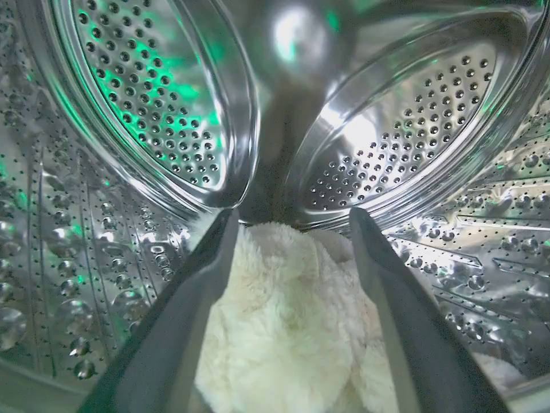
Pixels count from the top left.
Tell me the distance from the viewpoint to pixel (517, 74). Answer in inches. 11 inches
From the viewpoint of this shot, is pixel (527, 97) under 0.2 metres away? No
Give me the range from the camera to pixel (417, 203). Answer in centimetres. 34 centimetres
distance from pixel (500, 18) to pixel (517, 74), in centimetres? 6 centimetres
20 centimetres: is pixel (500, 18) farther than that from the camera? Yes
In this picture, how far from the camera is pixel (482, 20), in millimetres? 272 millimetres
